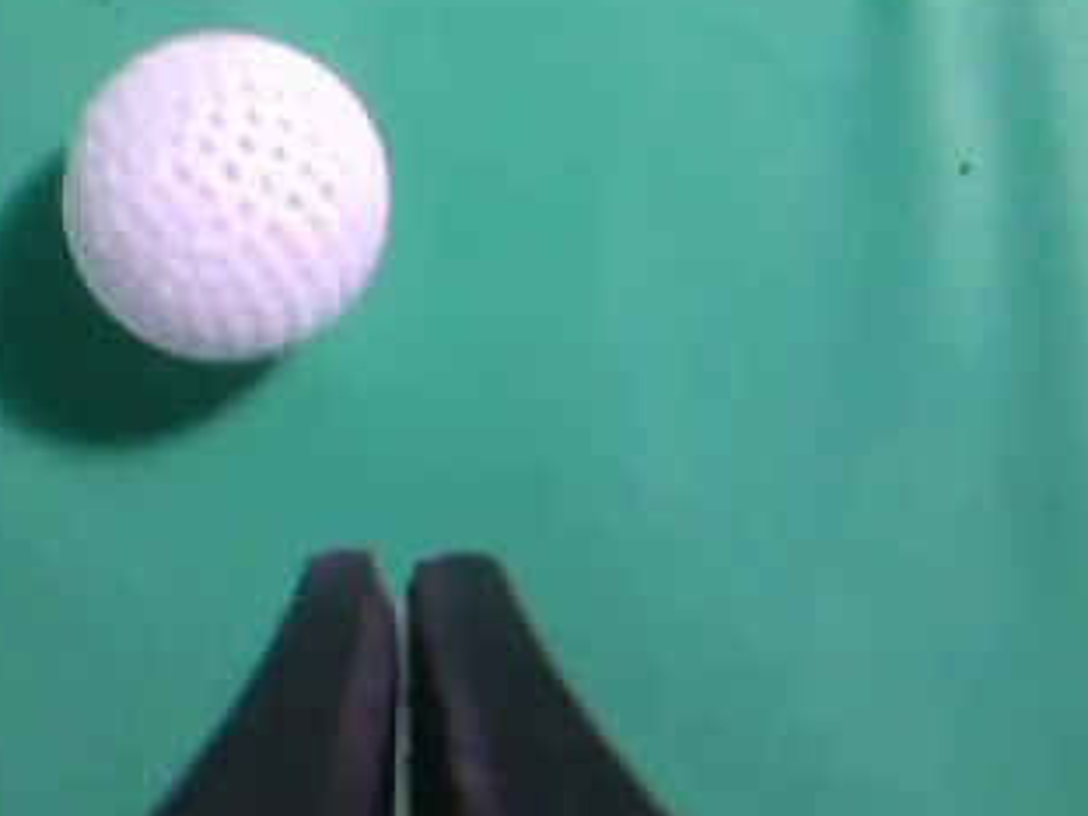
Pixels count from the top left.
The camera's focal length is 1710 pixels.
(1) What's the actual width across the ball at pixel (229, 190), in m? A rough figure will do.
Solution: Approximately 0.04 m.
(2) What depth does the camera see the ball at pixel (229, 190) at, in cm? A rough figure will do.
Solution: About 20 cm from the camera.
